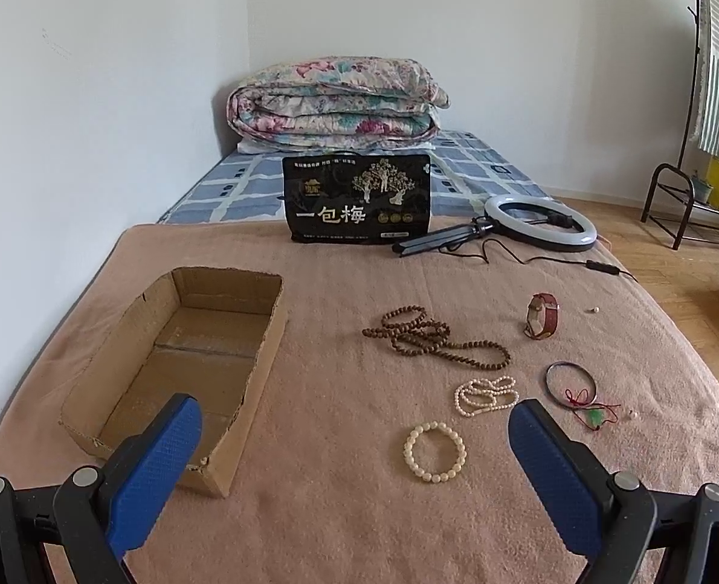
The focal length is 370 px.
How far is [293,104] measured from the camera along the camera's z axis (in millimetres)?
1100

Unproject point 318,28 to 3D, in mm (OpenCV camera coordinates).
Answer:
(-172, -1158, 1332)

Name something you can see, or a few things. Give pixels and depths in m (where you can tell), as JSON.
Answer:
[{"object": "tan blanket", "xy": [350, 547], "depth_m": 0.240}, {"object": "long brown bead necklace", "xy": [435, 337]}]

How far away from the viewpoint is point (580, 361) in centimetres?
39.7

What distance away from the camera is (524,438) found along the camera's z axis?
0.099 m

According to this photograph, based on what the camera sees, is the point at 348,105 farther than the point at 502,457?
Yes

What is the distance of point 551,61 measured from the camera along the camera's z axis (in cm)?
139.7

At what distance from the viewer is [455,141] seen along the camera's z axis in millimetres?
1395

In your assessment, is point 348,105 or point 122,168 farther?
point 348,105

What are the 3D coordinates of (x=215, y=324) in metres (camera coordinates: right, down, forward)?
(-0.180, 0.040, 0.441)

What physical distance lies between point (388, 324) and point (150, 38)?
821 mm

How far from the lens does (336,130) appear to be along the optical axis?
3.804 feet

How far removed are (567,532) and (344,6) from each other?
178.1cm

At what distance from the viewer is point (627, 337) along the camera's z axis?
0.427m

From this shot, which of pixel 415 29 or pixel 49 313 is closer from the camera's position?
pixel 49 313

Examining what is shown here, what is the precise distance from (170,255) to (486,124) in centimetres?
158.5

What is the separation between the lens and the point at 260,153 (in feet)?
3.860

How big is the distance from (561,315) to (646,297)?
234mm
